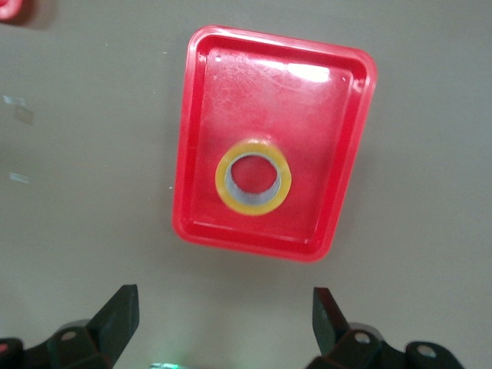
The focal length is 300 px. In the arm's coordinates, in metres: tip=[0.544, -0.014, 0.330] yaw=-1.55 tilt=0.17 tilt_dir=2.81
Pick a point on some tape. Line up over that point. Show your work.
Tape: at (244, 203)
Where the gripper would land: (251, 165)
Offset right in the picture ~ -0.009 m
Offset up in the picture ~ -0.057 m
Picture right, in the arm's axes = (cos(yaw), sin(yaw)) = (cos(-1.55), sin(-1.55)) = (0.021, -1.000)
Picture up, in the arm's axes = (-sin(yaw), cos(yaw)) = (1.000, 0.021)
Move = offset right * picture right + offset up * picture up = -0.009 * (0.021, -1.000) + (-0.057) * (1.000, 0.021) = (-0.057, 0.008) m
Goal = tip + move = (0.544, -0.014) + (-0.057, 0.008) = (0.487, -0.006) m
Distance to move = sqrt((-0.057)**2 + 0.008**2) = 0.058 m
Lined up before moving (within 0.02 m)? 0.058 >= 0.02, so no
